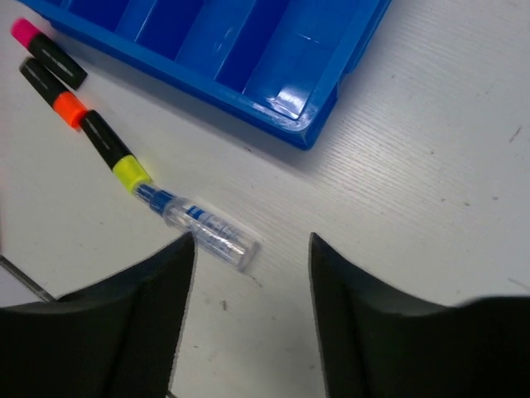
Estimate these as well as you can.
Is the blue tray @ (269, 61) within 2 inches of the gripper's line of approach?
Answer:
Yes
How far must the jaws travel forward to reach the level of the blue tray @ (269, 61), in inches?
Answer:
8.6 inches
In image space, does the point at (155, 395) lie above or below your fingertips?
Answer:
Below
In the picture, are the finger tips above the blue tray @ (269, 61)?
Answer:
No
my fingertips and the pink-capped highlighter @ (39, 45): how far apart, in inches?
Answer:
14.6 inches
